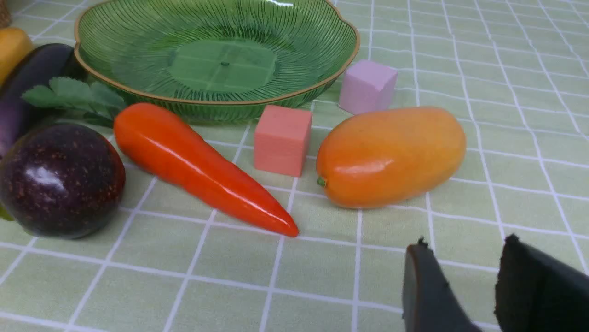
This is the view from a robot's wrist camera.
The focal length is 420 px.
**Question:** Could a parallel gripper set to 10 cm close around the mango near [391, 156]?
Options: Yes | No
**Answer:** Yes

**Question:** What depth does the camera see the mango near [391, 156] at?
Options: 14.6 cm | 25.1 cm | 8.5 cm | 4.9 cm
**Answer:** 25.1 cm

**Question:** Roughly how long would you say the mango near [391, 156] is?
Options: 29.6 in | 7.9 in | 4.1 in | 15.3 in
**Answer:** 4.1 in

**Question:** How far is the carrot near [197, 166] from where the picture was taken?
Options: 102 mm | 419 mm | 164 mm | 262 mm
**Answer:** 262 mm

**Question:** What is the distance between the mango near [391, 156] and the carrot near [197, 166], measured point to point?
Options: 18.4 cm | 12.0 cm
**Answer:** 12.0 cm

